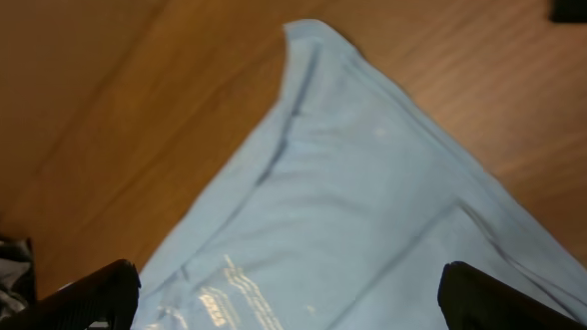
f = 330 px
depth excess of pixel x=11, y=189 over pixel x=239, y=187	26 cm
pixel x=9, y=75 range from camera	40 cm
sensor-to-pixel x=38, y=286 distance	61 cm
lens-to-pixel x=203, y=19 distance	38 cm
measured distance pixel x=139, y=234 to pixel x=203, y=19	30 cm
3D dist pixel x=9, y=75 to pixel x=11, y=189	33 cm
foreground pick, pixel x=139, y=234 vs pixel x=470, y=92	pixel x=470, y=92
